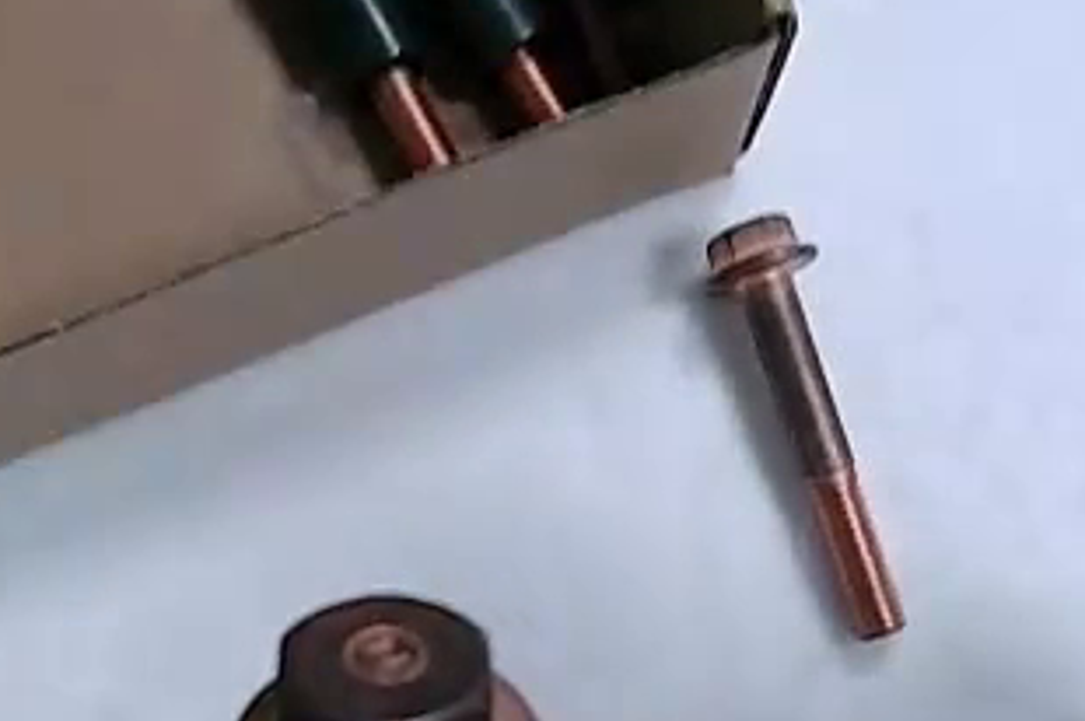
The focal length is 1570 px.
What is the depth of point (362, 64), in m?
0.284
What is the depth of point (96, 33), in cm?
30.1
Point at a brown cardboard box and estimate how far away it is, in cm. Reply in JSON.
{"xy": [40, 47], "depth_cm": 30.1}
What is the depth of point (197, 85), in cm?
29.9
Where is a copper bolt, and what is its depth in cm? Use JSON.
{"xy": [806, 425], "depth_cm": 28.0}
